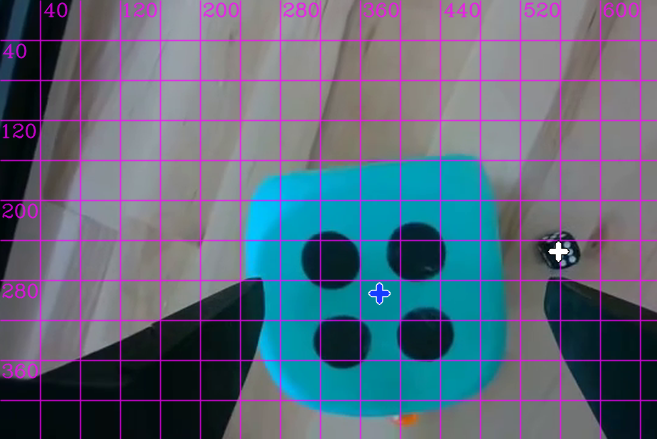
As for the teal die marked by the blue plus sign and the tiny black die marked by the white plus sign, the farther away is the tiny black die.
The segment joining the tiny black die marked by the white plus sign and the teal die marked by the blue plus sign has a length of 102 mm.
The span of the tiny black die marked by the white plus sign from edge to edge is 16 mm.
